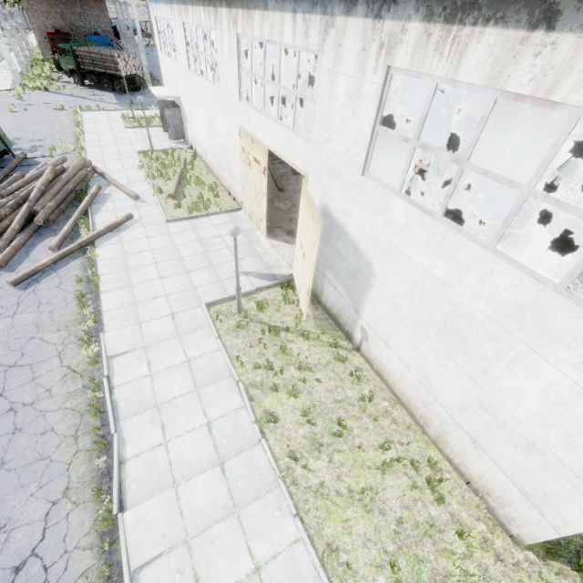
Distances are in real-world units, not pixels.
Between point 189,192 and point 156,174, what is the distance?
384 centimetres

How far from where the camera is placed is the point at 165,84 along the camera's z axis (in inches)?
926

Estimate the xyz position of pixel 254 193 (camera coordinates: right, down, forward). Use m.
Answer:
(-1.65, -4.39, 13.07)

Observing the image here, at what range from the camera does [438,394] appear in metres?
6.70

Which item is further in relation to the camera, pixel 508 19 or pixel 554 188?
pixel 554 188

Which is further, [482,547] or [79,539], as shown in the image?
[482,547]

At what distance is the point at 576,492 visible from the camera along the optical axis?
15.3ft

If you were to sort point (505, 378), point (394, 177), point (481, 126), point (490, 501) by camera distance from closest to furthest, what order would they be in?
1. point (481, 126)
2. point (505, 378)
3. point (490, 501)
4. point (394, 177)

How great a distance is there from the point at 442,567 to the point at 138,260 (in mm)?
12642

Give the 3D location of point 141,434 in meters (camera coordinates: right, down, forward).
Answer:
(-3.57, 3.40, 6.95)

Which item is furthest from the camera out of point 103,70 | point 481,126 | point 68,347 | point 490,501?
point 103,70

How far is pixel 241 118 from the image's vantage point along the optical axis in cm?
1214

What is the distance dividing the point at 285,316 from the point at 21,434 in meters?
7.32

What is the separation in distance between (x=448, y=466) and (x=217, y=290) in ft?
28.3

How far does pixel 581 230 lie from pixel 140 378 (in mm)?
22311

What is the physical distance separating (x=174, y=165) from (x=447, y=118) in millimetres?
19104

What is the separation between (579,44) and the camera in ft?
10.9

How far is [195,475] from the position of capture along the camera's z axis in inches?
253

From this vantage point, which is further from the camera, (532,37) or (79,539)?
(79,539)

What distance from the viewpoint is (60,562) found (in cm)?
527

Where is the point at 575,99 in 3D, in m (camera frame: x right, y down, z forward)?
(3.38, -2.28, 3.47)

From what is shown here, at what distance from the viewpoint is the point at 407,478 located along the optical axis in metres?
6.70

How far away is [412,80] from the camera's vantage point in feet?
72.6
